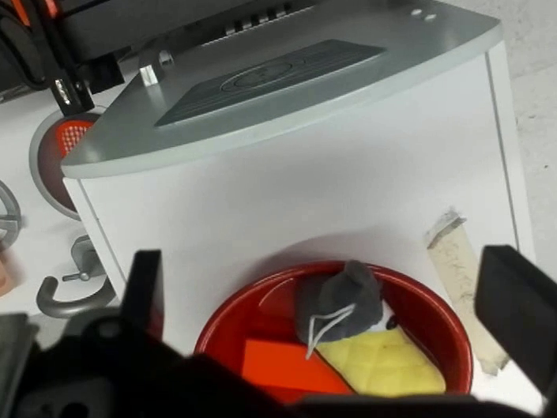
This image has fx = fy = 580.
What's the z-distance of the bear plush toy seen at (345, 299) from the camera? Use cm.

About 29 centimeters

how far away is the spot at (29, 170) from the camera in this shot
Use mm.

About 742 millimeters

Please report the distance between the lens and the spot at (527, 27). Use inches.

About 47 inches

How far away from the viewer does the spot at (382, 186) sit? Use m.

About 0.35 meters

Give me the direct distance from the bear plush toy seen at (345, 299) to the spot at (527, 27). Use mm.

About 1072 millimeters

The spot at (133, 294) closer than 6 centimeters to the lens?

No

